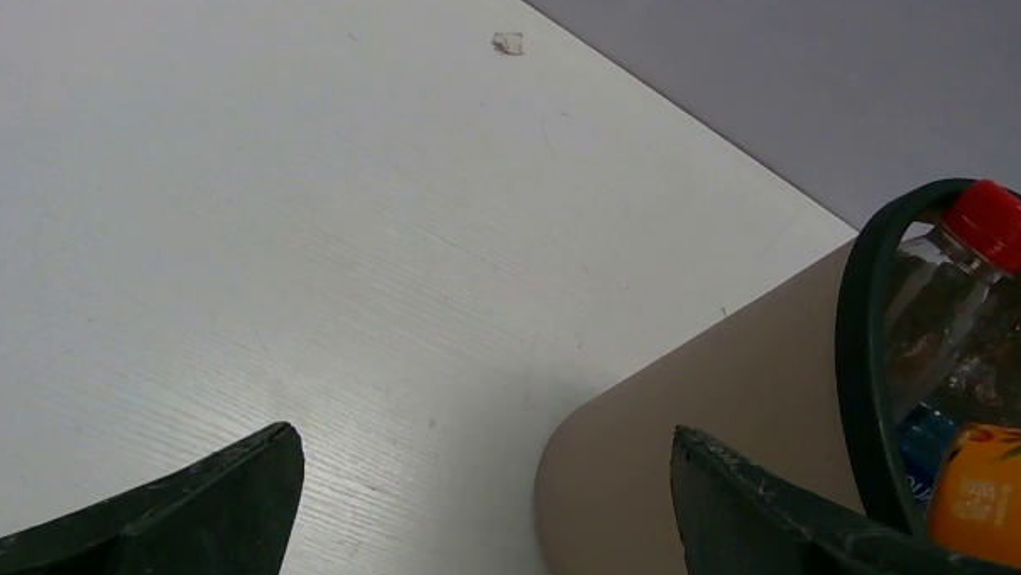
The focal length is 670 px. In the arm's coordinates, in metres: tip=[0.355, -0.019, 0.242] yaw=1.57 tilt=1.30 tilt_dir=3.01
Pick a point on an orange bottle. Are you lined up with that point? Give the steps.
Orange bottle: at (996, 508)
Spot straight below the gripper: (298, 545)
Offset right in the image: about 0.153 m
Offset up in the image: about -0.007 m, after correcting for the viewing angle (in raw pixels, the point is above the landing spot)
Image right, in the arm's axes = (cos(yaw), sin(yaw)) = (cos(1.57), sin(1.57)) = (0.001, 1.000)
Image up, in the arm's axes = (-sin(yaw), cos(yaw)) = (-1.000, 0.001)
Move = offset right * image right + offset up * image up = 0.153 * (0.001, 1.000) + (-0.007) * (-1.000, 0.001) = (0.007, 0.153) m
New position = tip + move = (0.355, -0.019) + (0.007, 0.153) = (0.362, 0.134) m
Length of the move = sqrt(0.007^2 + 0.153^2) = 0.153 m
Lined up (within 0.02 m)? 0.153 >= 0.02, so no
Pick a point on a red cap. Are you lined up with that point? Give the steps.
Red cap: at (988, 217)
Spot straight below the gripper: (298, 545)
Offset right in the image: about 0.182 m
Offset up in the image: about 0.097 m
Image right, in the arm's axes = (cos(yaw), sin(yaw)) = (cos(1.57), sin(1.57)) = (0.001, 1.000)
Image up, in the arm's axes = (-sin(yaw), cos(yaw)) = (-1.000, 0.001)
Move = offset right * image right + offset up * image up = 0.182 * (0.001, 1.000) + 0.097 * (-1.000, 0.001) = (-0.097, 0.182) m
New position = tip + move = (0.355, -0.019) + (-0.097, 0.182) = (0.258, 0.163) m
Length of the move = sqrt((-0.097)^2 + 0.182^2) = 0.206 m
Lined up (within 0.02 m)? 0.206 >= 0.02, so no
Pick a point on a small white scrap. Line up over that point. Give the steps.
Small white scrap: at (507, 43)
Spot straight below the gripper: (298, 545)
Offset right in the image: about 0.106 m
Offset up in the image: about 0.379 m
Image right, in the arm's axes = (cos(yaw), sin(yaw)) = (cos(1.57), sin(1.57)) = (0.001, 1.000)
Image up, in the arm's axes = (-sin(yaw), cos(yaw)) = (-1.000, 0.001)
Move = offset right * image right + offset up * image up = 0.106 * (0.001, 1.000) + 0.379 * (-1.000, 0.001) = (-0.379, 0.106) m
New position = tip + move = (0.355, -0.019) + (-0.379, 0.106) = (-0.024, 0.087) m
Length of the move = sqrt((-0.379)^2 + 0.106^2) = 0.394 m
Lined up already (within 0.02 m)? 0.394 >= 0.02, so no
